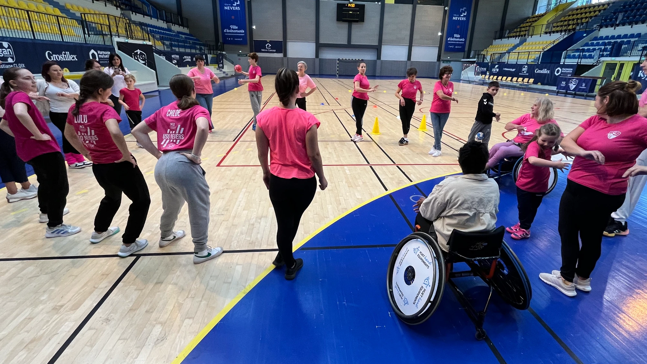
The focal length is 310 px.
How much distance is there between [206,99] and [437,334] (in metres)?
6.76

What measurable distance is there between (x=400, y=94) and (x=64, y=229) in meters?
5.97

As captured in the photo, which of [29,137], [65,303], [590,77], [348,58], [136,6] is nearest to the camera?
[65,303]

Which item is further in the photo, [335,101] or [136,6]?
[136,6]

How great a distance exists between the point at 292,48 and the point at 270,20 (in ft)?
9.74

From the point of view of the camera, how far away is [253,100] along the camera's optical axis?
7520mm

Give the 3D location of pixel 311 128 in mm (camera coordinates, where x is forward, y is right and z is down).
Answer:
(2111, -84, -357)

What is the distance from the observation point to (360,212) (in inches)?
154

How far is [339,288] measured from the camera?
2607 mm

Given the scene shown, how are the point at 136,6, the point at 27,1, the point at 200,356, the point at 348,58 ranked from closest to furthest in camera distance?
the point at 200,356 → the point at 27,1 → the point at 136,6 → the point at 348,58

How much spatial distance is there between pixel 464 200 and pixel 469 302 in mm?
858

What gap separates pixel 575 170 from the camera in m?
2.30

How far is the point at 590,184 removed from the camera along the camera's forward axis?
86.8 inches

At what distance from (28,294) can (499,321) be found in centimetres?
364

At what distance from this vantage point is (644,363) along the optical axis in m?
2.00

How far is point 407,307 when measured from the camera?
7.13 ft

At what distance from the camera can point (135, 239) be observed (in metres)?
3.03

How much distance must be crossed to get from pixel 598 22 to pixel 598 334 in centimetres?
3004

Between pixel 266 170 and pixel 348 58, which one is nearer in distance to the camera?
pixel 266 170

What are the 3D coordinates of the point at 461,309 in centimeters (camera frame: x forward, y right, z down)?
(241, 106, 98)

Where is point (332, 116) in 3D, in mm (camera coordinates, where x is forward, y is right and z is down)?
(10391, 284, -2166)

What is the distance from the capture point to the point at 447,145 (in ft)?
23.3
